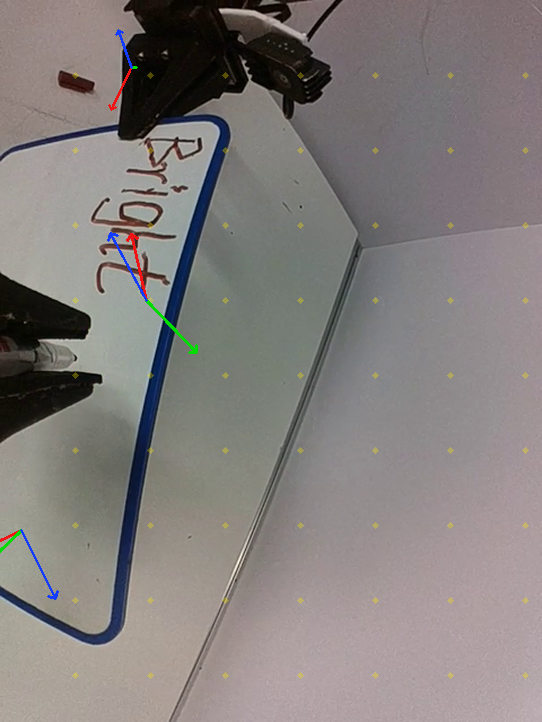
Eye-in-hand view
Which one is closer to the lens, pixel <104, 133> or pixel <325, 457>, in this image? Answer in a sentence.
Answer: Weighing pixel <104, 133> against pixel <325, 457> for camera distance, the nearer is pixel <104, 133>.
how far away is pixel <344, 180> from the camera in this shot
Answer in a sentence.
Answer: Looking through the camera, pixel <344, 180> is about 0.678m away.
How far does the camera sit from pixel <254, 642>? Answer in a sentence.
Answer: Measured from the camera, pixel <254, 642> is 0.424m away.
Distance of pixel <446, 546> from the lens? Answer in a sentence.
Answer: In this image, the depth of pixel <446, 546> is roughly 0.381m.
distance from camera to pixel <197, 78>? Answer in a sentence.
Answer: Pixel <197, 78> has a depth from the camera of 0.213m.
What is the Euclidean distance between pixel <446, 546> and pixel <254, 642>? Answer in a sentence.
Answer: The distance of pixel <446, 546> from pixel <254, 642> is about 0.282m.
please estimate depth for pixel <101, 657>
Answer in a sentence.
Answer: The camera sees pixel <101, 657> at a depth of 0.311m.
